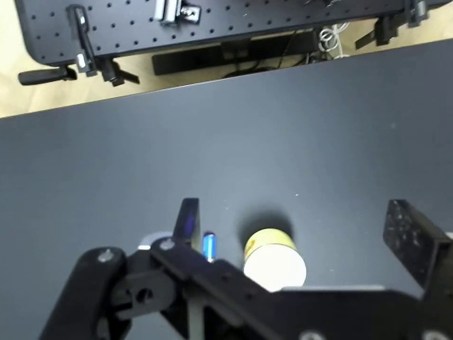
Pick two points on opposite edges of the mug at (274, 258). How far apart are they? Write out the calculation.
Real size ≈ 8.5 cm
Opposite edges: (243, 265), (299, 254)
Size in pixels = √((299 − 243)² + (265 − 254)²) = 57 px
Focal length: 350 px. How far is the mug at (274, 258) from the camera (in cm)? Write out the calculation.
Distance from the camera = focal length × real size ÷ size in pixels = 350 × 8.5 ÷ 57 = 52.2 cm
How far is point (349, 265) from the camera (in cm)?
61.1
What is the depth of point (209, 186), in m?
0.588
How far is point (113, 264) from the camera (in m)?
0.103
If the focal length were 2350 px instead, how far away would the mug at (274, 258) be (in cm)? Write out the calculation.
Distance from the camera = focal length × real size ÷ size in pixels = 2350 × 8.5 ÷ 57 = 350.4 cm
